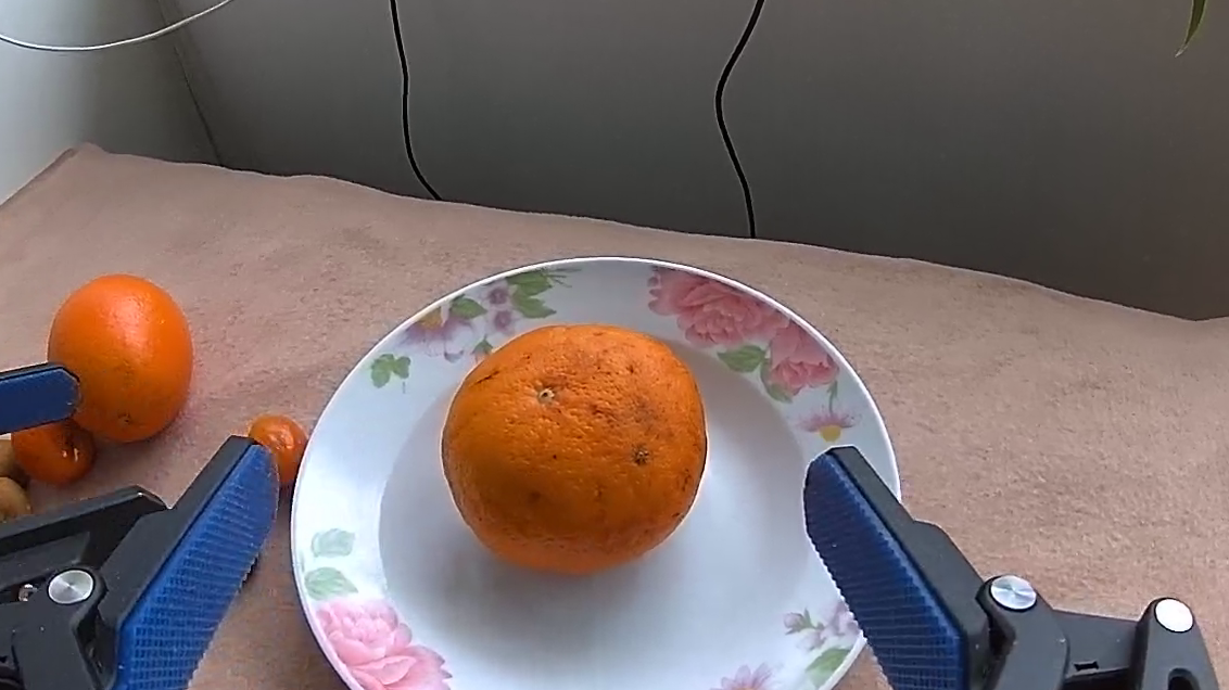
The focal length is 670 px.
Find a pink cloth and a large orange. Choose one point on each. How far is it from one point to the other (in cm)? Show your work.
Pink cloth: pixel (1035, 456), depth ≈ 18.9 cm
Large orange: pixel (577, 431), depth ≈ 16.0 cm
Gap in the image plane ≈ 17.7 cm
Depth gap = 18.9 − 16.0 = 2.9 cm
Total distance = √(gap in the image plane² + depth gap²) = √(17.7² + 2.9²) = 17.9 cm
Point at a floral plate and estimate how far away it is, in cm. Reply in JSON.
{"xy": [661, 666], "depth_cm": 15.6}
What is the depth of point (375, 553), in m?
0.183
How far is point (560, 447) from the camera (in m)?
0.159
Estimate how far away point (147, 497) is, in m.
0.122
